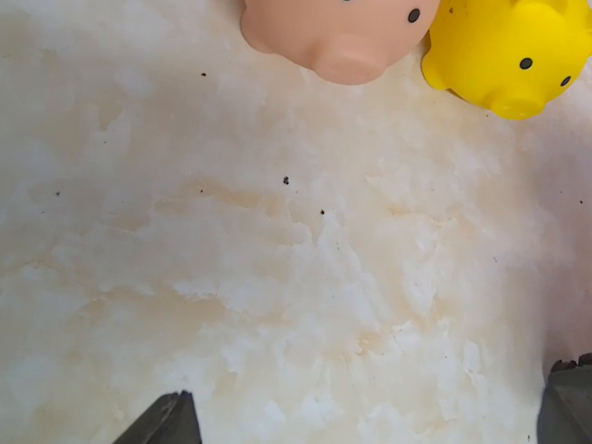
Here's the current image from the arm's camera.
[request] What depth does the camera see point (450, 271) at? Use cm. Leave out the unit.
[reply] 28.6
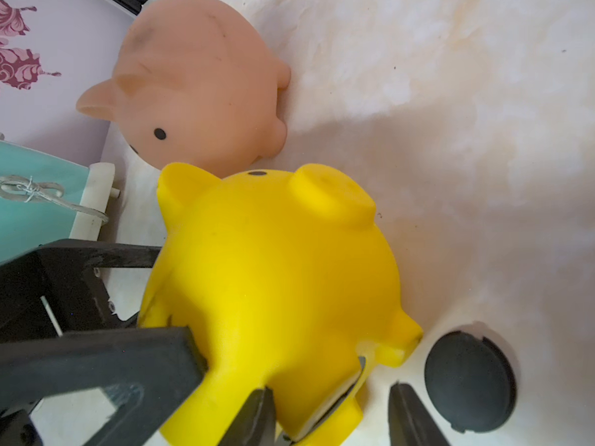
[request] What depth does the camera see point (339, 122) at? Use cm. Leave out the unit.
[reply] 22.1
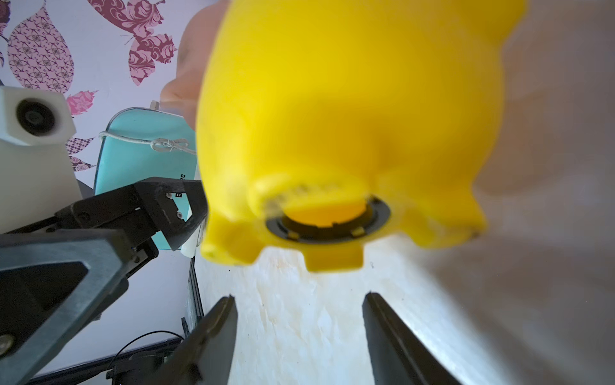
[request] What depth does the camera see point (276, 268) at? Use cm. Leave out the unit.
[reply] 23.0
